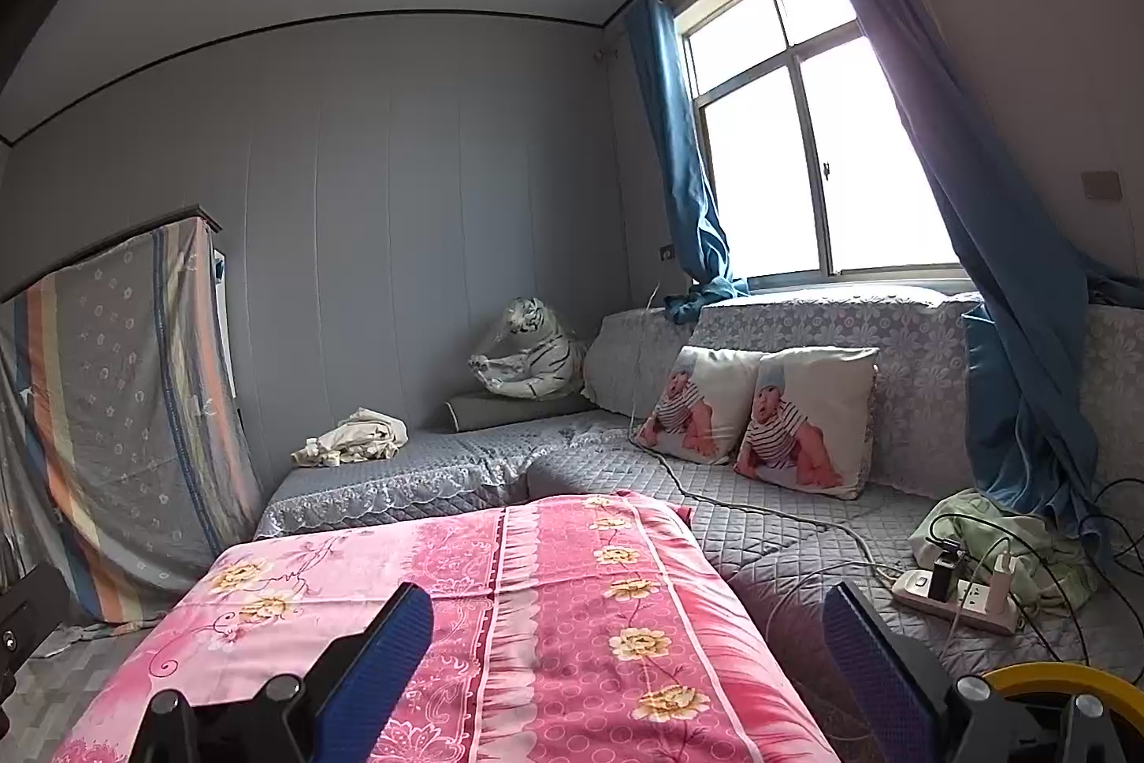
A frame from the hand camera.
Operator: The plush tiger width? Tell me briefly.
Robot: About 0.528 meters across.
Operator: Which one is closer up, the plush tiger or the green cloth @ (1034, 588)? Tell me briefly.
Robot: The nearer one is the green cloth.
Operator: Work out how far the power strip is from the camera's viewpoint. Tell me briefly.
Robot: Close to 0.590 meters.
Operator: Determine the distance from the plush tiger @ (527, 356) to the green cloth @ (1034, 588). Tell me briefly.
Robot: Looks like 2.240 meters.
